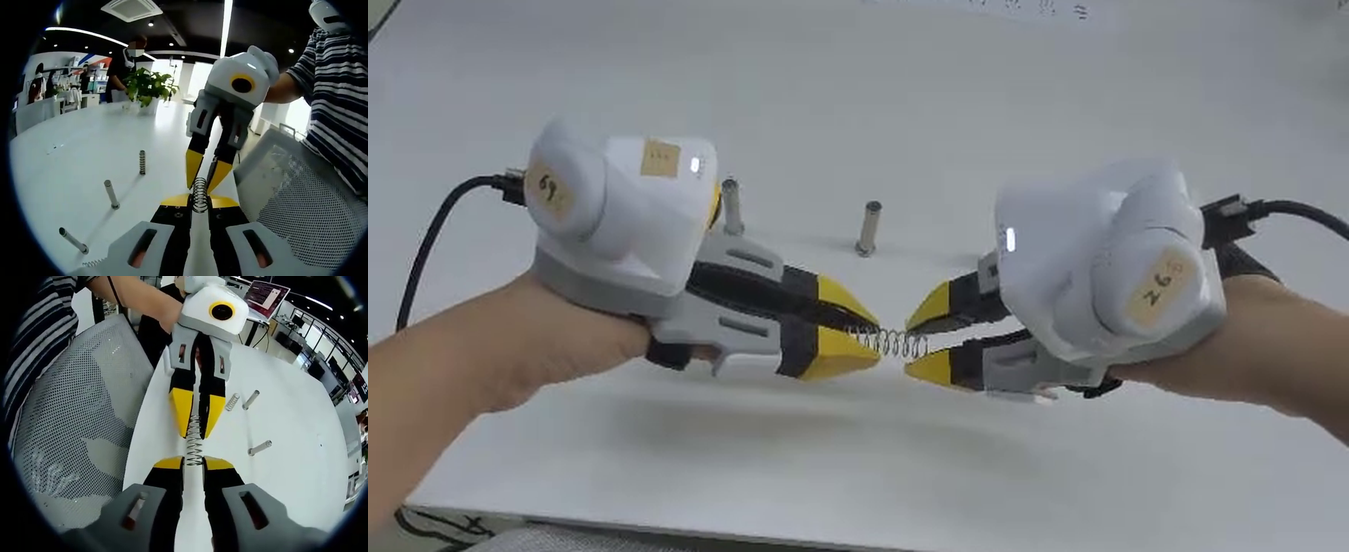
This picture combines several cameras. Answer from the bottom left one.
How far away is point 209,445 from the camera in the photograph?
213 millimetres

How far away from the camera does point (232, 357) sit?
0.42 m

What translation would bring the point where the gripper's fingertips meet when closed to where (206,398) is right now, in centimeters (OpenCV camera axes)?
(1.5, -7.4, 0.7)

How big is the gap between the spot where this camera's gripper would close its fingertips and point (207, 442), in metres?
0.10

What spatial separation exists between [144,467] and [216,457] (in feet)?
0.41

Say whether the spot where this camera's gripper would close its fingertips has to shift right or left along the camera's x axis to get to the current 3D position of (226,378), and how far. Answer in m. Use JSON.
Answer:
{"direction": "right", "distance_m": 0.041}

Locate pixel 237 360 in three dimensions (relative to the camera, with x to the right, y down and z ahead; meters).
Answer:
(0.187, -0.188, 0.419)

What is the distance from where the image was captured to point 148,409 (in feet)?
0.79

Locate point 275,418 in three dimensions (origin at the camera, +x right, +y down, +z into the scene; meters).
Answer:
(0.241, 0.025, 0.280)

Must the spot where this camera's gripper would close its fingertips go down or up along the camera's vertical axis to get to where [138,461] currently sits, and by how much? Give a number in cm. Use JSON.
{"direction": "down", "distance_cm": 2.5}

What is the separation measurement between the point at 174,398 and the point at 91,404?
0.15 m

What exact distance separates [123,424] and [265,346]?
10.736ft

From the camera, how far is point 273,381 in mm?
391

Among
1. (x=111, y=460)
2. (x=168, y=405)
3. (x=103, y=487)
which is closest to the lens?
(x=103, y=487)

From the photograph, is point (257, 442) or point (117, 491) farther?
point (257, 442)

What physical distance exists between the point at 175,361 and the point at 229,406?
19.2 cm

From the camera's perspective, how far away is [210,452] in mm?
206

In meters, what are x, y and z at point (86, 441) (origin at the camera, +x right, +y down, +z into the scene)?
(-0.164, 0.051, 0.138)

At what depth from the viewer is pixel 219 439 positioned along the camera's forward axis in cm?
22.5

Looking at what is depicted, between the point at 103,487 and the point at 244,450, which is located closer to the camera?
the point at 103,487

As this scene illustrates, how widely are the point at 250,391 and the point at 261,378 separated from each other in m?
0.12

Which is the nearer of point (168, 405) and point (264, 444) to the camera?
point (264, 444)

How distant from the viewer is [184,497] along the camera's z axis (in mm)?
154

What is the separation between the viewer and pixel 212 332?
4.95 inches

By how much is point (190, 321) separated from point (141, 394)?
207 mm

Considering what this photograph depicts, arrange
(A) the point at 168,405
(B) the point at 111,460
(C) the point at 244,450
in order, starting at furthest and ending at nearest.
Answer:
(A) the point at 168,405 → (C) the point at 244,450 → (B) the point at 111,460

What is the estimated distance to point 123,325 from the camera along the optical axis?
18.5 cm
